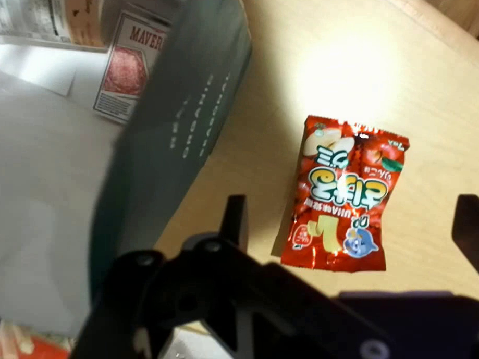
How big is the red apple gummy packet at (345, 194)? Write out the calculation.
Physical span ≈ 14.2 cm
Opposite edges: (332, 270), (359, 124)
Span in the image = sqrt((359 - 332)^2 + (270 - 124)^2) = 148 px
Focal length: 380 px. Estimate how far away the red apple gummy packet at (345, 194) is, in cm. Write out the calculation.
Depth = focal length * physical span / span in the image = 380 * 14.2 / 148 = 36.5 cm
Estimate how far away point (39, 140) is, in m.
0.34
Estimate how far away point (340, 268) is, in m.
0.36
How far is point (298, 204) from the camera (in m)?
0.36
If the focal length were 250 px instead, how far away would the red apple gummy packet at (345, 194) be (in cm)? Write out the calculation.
Depth = focal length * physical span / span in the image = 250 * 14.2 / 148 = 24.0 cm
